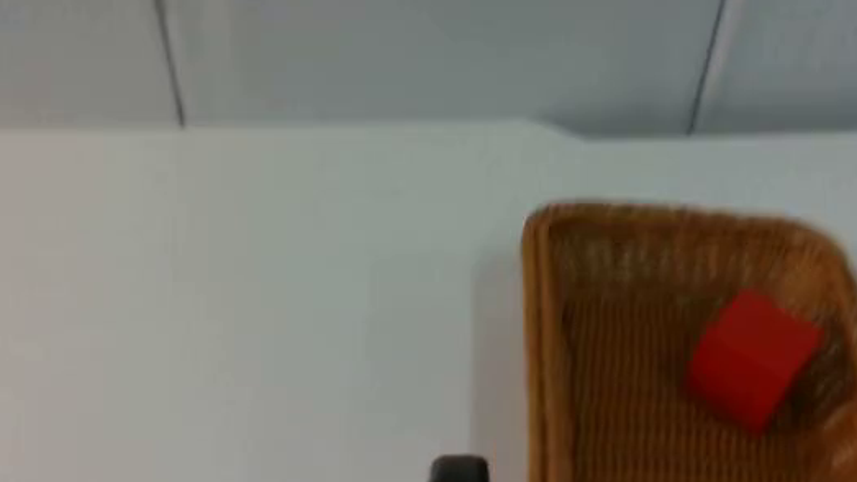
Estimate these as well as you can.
From this vantage point, how far off is the cube? No need to be exact.

about 51 cm

Does the cube have a width larger than 3 cm?

yes

